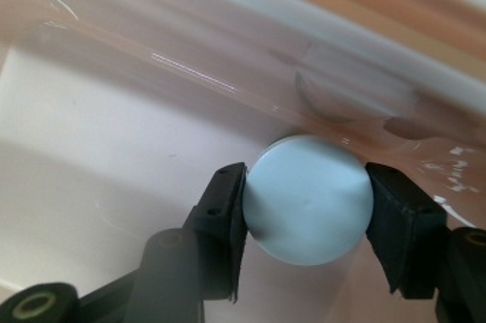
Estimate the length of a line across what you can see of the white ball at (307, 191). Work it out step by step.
Physical size: about 3.9 cm
Opposite edges: (307, 137), (307, 264)
Apparent size = 264 - 137 = 127 px
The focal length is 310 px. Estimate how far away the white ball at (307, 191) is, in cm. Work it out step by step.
Depth = focal length * physical size / apparent size = 310 * 3.9 / 127 = 9.5 cm
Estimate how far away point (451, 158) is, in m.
0.158
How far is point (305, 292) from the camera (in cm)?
17.0
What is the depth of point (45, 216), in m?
0.161
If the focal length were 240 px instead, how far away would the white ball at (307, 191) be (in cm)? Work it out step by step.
Depth = focal length * physical size / apparent size = 240 * 3.9 / 127 = 7.4 cm
